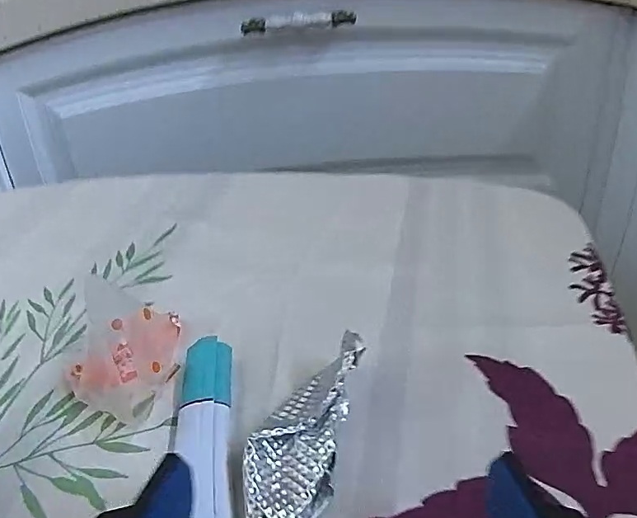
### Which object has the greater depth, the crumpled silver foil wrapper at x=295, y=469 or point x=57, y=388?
point x=57, y=388

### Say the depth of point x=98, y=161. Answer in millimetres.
575mm

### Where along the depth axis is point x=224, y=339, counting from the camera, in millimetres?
211mm

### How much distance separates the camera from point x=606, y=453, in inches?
5.7in

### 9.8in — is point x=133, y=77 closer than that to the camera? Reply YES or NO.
NO

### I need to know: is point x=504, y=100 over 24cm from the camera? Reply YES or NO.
YES

